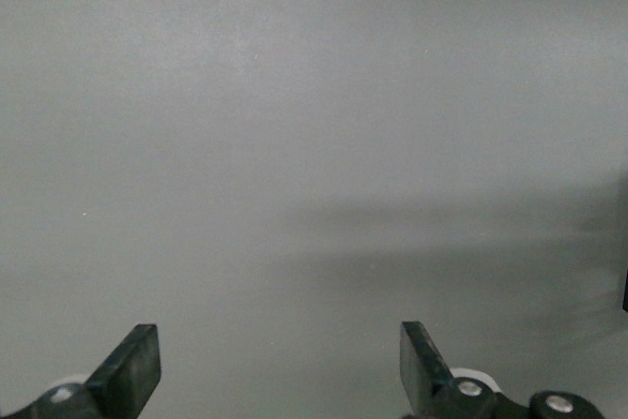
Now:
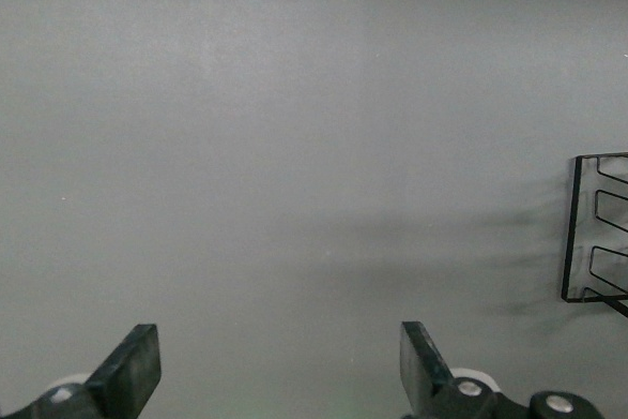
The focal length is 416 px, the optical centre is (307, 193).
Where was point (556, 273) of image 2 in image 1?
[617, 282]
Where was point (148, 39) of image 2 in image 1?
[174, 38]
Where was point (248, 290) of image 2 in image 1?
[286, 308]
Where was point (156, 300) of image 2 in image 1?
[187, 320]
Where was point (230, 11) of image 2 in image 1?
[264, 5]
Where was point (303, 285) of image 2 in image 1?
[345, 301]
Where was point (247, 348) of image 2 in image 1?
[285, 369]
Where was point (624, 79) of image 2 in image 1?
out of view
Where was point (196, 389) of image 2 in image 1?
[231, 413]
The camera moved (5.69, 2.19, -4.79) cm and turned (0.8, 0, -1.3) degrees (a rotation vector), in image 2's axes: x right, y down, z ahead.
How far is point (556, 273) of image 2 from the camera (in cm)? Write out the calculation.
Same point in image 1: (617, 282)
Lens distortion: small
With the camera's turn undone = (617, 282) rotated by (-0.8, 0, 1.3) degrees = (616, 295)
Disparity in x = 616 − 556 = 60 px
Pixels from centre = 616 − 307 = 309 px
Depth = (focal length × move right − pixels from centre × move ahead) / disparity = (416 × 5.69 − 309 × (-4.79)) / 60 = (2367.04 − (-1480.11)) / 60 = 3847.15 / 60 = 64.1 cm
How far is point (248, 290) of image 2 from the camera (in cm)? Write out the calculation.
Same point in image 1: (286, 308)
Lens distortion: small
With the camera's turn undone = (286, 308) rotated by (-0.8, 0, 1.3) degrees = (283, 314)
Disparity in x = 283 − 248 = 35 px
Pixels from centre = 283 − 307 = -24 px
Depth = (focal length × move right − pixels from centre × move ahead) / disparity = (416 × 5.69 − (-24) × (-4.79)) / 35 = (2367.04 − 114.96) / 35 = 2252.08 / 35 = 64.3 cm
